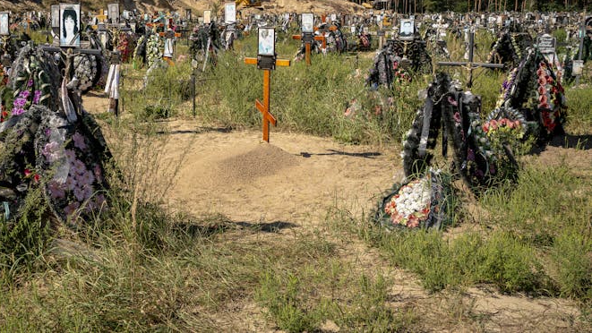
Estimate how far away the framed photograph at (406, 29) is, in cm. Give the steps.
Opposite edges: (406, 18), (406, 39)
Real size ≈ 34.3 cm
Apparent size = 39 - 18 = 21 px
Focal length ≈ 590 px
Depth = focal length * real size / apparent size = 590 * 34.3 / 21 = 963.7 cm
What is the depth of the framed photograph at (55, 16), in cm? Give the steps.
Opposite edges: (55, 4), (55, 27)
Real size ≈ 32.2 cm
Apparent size = 27 - 4 = 23 px
Depth = focal length * real size / apparent size = 590 * 32.2 / 23 = 826.0 cm
